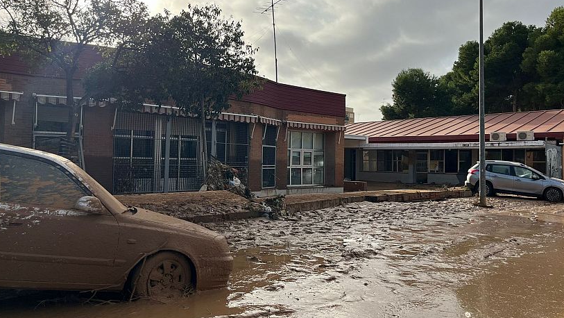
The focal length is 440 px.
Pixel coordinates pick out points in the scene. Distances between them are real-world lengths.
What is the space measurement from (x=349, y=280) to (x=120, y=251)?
2996 millimetres

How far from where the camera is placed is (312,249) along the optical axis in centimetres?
781

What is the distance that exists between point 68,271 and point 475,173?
19422mm

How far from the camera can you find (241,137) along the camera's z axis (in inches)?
671

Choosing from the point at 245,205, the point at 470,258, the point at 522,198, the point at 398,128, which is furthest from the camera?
the point at 398,128

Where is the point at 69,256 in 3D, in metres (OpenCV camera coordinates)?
(-1.99, 0.91, 4.18)

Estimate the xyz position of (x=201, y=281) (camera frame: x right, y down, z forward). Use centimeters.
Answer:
(-89, 135, 491)

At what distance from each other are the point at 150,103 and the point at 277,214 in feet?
19.4

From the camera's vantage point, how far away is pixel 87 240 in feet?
13.9

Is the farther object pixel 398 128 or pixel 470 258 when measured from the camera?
pixel 398 128

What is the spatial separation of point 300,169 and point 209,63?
32.0ft

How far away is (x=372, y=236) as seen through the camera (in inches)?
368

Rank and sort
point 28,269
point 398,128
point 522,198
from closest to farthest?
1. point 28,269
2. point 522,198
3. point 398,128

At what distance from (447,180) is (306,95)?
12.8 m

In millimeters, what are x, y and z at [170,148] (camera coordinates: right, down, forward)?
(-3782, -342, 15043)

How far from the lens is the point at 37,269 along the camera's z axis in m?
4.07

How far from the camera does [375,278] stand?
6.04 m

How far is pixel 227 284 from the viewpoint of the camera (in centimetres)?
527

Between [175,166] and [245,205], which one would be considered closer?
[245,205]

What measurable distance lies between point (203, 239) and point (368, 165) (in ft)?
93.0

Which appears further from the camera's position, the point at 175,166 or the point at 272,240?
the point at 175,166

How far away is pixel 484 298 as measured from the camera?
526 centimetres

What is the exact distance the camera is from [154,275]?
465cm
